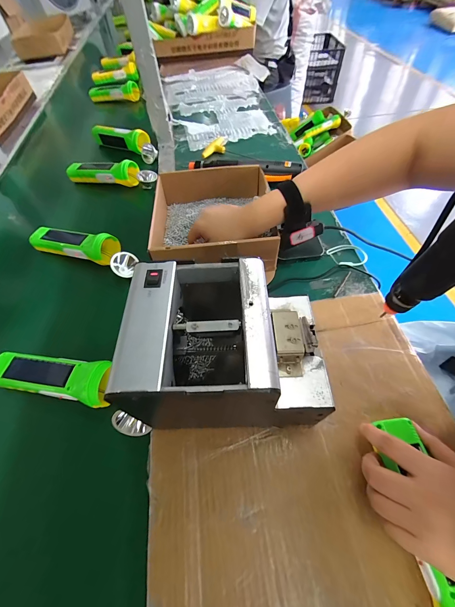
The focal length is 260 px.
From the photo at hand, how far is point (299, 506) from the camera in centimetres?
25.6

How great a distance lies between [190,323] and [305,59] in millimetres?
2143

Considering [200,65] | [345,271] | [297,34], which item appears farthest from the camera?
[297,34]

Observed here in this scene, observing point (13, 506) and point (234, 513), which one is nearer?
point (234, 513)

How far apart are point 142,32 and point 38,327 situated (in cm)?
83.9

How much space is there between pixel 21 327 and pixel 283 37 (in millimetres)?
1690

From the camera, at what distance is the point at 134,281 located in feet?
0.792

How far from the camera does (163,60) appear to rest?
39.47 inches

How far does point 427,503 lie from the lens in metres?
0.203

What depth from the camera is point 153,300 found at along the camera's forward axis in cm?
22.6

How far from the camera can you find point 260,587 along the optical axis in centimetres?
22.7

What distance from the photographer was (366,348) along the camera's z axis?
343 mm

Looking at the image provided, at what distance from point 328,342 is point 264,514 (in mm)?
207

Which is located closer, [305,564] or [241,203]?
[305,564]

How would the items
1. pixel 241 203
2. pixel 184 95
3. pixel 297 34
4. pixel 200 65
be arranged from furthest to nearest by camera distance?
pixel 297 34 → pixel 200 65 → pixel 184 95 → pixel 241 203

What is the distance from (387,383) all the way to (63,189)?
104.9 centimetres

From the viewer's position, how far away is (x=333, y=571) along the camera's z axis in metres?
0.228

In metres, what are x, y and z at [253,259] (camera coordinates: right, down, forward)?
(0.024, -0.041, 0.244)

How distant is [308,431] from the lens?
29.0 centimetres

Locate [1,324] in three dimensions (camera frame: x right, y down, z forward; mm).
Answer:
(-683, 64, 789)

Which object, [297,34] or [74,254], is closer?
[74,254]

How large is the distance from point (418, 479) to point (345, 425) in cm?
8.2

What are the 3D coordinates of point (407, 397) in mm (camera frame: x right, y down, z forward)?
(211, 110, 306)
